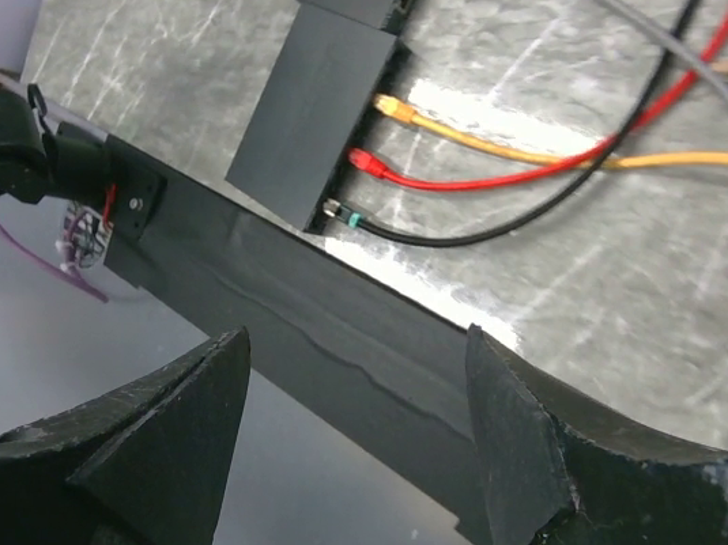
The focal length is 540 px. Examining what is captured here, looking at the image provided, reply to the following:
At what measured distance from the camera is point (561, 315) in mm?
335

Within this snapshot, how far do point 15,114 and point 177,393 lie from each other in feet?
1.594

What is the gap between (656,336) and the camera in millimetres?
307

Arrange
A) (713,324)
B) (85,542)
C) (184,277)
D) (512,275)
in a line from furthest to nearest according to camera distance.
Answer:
(184,277) > (512,275) > (713,324) > (85,542)

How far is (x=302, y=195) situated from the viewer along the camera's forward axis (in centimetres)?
41.4

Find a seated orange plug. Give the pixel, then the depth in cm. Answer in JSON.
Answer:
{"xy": [393, 108], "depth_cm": 38.5}

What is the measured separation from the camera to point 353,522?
40.1 centimetres

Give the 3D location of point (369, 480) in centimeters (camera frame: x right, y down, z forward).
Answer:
(0.4, 15.5, 39.6)

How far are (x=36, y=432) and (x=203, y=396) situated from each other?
1.44 inches

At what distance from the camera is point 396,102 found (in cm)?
38.4

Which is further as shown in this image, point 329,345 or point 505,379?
point 329,345

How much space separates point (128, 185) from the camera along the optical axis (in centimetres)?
55.1

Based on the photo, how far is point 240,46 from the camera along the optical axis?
0.492m

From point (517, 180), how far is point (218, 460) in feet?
0.916

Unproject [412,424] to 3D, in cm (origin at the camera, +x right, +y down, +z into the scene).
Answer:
(3.5, 10.9, 38.0)

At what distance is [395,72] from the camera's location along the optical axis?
1.330ft

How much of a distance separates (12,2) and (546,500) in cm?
87.2

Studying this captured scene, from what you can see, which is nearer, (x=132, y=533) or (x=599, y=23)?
(x=132, y=533)
